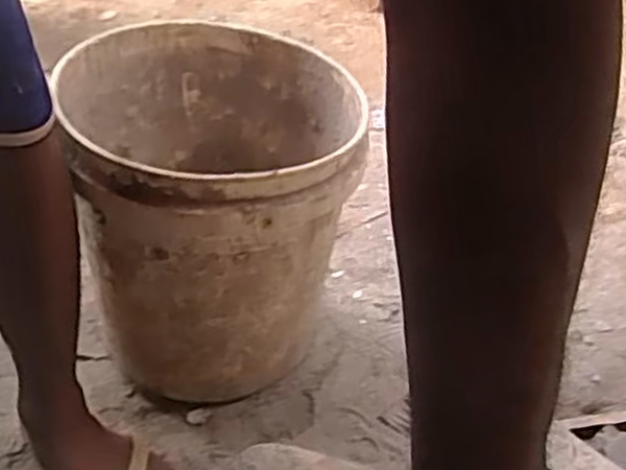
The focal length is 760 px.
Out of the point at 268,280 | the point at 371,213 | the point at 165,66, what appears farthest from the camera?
the point at 371,213

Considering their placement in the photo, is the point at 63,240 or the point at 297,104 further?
the point at 297,104

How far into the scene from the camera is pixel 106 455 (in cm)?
79.0

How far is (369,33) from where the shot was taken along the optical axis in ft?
6.069

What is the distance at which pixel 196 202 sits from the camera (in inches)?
26.67

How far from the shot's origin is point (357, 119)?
0.802 metres

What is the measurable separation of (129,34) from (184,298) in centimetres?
30.1

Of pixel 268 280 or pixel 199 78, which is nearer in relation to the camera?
pixel 268 280

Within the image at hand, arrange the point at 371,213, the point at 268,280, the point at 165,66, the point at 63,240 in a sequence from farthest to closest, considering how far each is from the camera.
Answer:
the point at 371,213
the point at 165,66
the point at 268,280
the point at 63,240

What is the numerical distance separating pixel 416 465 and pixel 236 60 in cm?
71.9

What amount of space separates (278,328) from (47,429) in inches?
9.90

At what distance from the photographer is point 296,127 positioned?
93.9 cm

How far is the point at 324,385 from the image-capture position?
912mm

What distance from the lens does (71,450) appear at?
77.6cm

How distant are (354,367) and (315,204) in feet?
0.947

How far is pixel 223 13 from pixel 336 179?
1.407m

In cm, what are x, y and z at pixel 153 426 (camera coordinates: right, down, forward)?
(-18.2, 22.3, 89.1)

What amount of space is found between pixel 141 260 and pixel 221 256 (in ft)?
0.259

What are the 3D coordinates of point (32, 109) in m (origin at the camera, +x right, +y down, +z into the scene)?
(-0.207, -0.093, 0.602)

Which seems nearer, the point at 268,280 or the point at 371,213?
the point at 268,280

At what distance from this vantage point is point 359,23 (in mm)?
1889

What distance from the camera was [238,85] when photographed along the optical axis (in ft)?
3.033

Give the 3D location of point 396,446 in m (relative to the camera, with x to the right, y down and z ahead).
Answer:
(0.090, 0.226, 0.789)
